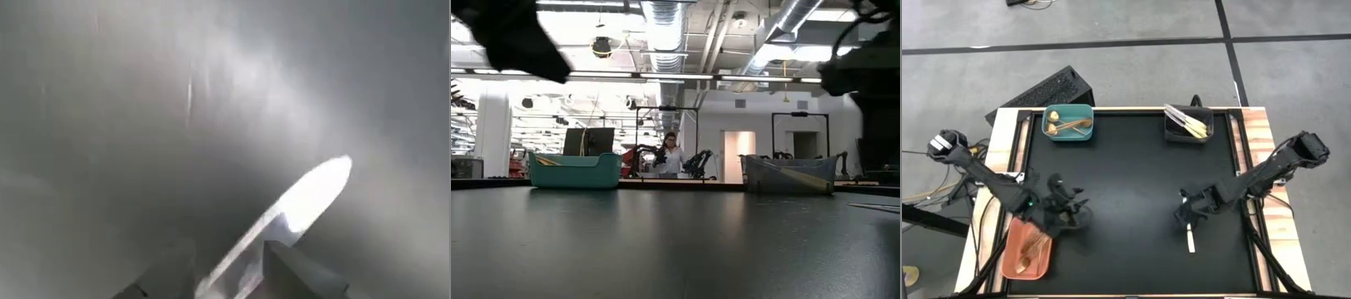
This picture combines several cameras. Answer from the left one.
Is the blade at (x=319, y=188) on the gripper's right or left side?
Looks like right.
How far forward must the end effector still travel before its fingertips draw even with the blade at (x=319, y=188), in cm?
Estimated 4.7 cm.
